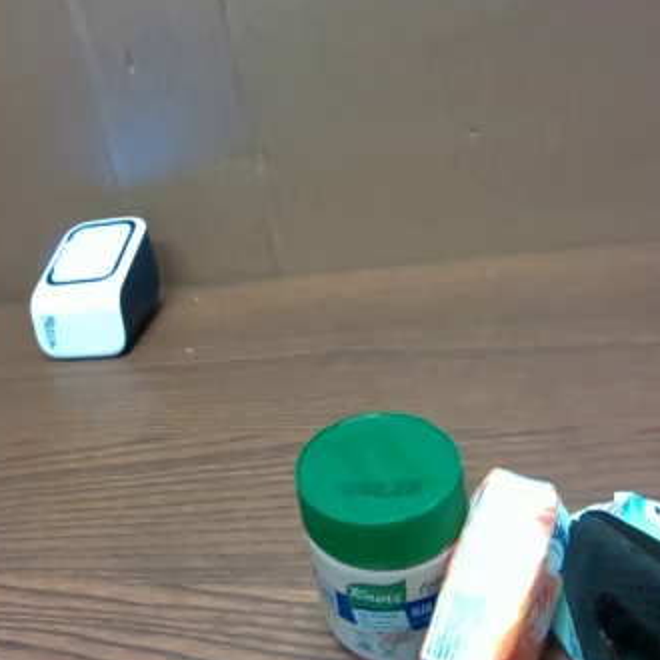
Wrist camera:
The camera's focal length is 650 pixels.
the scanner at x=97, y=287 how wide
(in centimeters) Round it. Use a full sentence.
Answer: The span of the scanner at x=97, y=287 from edge to edge is 11 centimetres.
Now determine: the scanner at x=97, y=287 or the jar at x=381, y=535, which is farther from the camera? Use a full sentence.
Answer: Depth comparison of the scanner at x=97, y=287 and the jar at x=381, y=535: the farther is the scanner.
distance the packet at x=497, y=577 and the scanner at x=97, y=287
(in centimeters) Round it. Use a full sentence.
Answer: The 3D distance between the packet at x=497, y=577 and the scanner at x=97, y=287 comes to 42 centimetres.
